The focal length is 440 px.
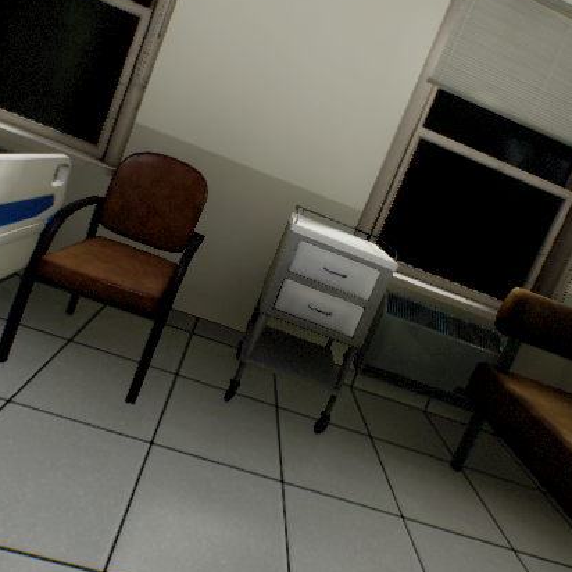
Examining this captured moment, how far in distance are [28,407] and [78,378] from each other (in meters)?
0.26

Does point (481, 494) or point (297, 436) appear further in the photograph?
point (481, 494)

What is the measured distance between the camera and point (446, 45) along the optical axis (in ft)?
7.26

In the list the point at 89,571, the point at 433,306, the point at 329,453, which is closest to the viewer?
the point at 89,571

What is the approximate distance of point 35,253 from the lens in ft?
5.53

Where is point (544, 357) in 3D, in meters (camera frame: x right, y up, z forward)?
(1.63, -0.43, 2.84)

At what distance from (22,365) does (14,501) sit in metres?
0.65

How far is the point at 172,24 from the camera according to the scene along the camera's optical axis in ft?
7.04

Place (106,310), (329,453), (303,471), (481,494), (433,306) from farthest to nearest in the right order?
(433,306) > (106,310) > (481,494) > (329,453) > (303,471)

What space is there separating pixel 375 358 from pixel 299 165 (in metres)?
1.19

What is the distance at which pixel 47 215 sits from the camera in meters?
1.83

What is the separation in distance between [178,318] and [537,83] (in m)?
2.41

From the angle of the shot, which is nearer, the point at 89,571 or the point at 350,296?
the point at 89,571

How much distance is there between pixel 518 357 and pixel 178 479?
2.21m

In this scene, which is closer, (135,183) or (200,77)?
(135,183)

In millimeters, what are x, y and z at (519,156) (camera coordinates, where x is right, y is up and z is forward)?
(1455, 813, 2632)

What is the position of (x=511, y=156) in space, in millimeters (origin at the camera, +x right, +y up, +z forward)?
(1402, 812, 2630)

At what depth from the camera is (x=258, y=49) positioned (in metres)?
2.21

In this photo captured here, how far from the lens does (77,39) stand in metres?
2.25

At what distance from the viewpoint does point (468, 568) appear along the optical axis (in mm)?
1736

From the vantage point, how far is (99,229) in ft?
8.00

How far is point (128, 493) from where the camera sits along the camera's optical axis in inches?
57.4

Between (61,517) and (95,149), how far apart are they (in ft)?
5.97
